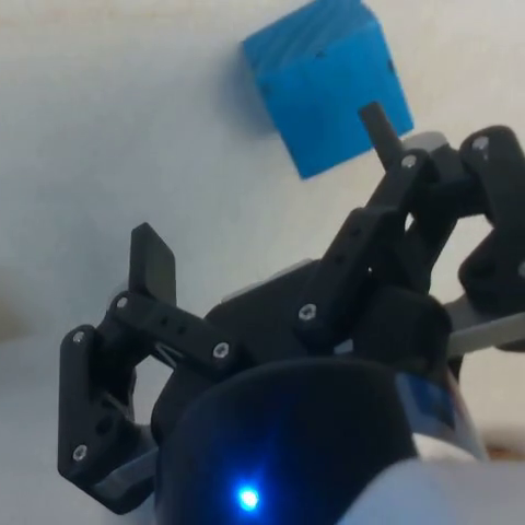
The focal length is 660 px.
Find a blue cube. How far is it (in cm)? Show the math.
Location: (321, 62)
Edge pixels: (268, 110), (388, 53)
Size in pixels = √((388 − 268)² + (110 − 53)²) = 133 px
Actual size ≈ 4.9 cm
Distance = focal length × actual size / size in pixels = 660 × 4.9 / 133 = 24.3 cm
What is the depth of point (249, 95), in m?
0.310
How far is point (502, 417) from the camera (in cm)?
44.8
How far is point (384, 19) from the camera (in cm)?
29.2
